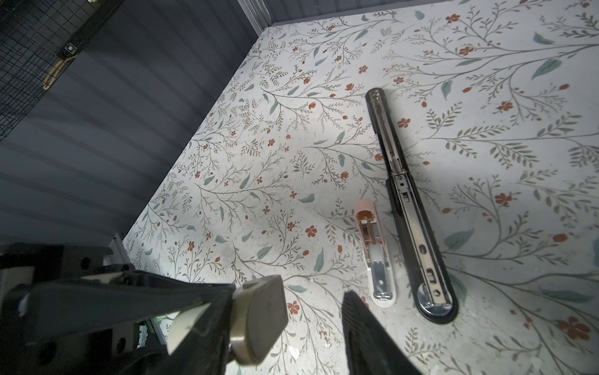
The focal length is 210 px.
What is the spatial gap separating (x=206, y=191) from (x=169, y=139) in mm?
250

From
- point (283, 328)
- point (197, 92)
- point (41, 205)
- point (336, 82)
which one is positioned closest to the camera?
point (283, 328)

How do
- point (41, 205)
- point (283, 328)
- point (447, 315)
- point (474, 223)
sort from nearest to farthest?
point (283, 328), point (447, 315), point (474, 223), point (41, 205)

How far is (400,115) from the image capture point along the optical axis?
1.035 ft

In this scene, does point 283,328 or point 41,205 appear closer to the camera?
point 283,328

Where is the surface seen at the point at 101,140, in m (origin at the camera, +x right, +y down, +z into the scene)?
(-0.441, -0.093, 0.495)

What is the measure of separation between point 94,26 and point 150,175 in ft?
1.144

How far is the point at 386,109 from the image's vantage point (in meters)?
0.300

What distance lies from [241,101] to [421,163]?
43.6 cm

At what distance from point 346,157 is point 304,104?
0.158 m

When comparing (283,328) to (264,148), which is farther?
(264,148)

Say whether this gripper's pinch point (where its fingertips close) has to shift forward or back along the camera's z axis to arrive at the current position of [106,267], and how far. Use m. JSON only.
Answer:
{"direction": "forward", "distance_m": 0.039}

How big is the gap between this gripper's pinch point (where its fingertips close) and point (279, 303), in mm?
30

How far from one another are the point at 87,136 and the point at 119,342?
1.743ft

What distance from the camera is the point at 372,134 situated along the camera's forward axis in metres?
0.325

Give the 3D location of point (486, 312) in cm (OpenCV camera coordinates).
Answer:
(18.4, 11.2, 19.4)

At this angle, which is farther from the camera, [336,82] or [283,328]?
[336,82]

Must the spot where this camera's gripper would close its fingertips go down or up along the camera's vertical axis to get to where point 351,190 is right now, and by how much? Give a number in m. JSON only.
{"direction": "up", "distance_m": 0.040}

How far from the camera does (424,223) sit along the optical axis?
0.225 meters

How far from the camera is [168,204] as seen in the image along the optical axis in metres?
0.515

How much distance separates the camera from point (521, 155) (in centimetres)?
22.8

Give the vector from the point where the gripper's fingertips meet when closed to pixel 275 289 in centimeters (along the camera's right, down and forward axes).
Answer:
(-0.6, 0.6, 2.5)

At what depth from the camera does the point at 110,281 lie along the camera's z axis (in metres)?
0.119

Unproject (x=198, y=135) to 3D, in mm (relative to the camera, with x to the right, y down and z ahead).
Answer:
(-247, -122, 580)

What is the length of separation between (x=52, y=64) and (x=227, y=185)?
32.0 cm

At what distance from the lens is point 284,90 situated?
1.563ft

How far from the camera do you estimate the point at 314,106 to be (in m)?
0.410
